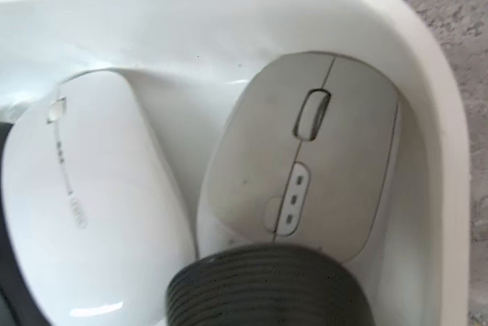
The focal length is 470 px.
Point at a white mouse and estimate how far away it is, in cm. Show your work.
Pixel: (95, 220)
Endpoints: (27, 281), (187, 214)
Size in pixels = sqrt((187 - 27)**2 + (281 - 214)**2) = 173 px
True size ~ 5.7 cm
Distance = focal length * true size / size in pixels = 470 * 5.7 / 173 = 15.5 cm
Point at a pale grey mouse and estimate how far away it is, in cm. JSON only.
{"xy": [306, 148], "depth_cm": 15.1}
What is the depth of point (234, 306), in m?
0.12
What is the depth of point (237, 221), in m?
0.15
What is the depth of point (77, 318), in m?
0.16
